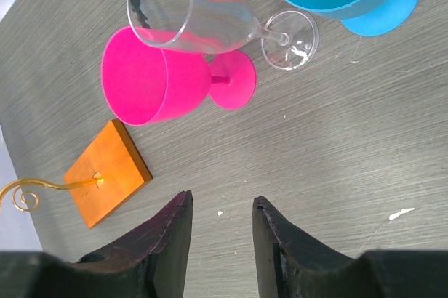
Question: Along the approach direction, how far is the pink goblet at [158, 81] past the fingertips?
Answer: 183 mm

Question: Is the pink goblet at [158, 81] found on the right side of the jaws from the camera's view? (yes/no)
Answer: No

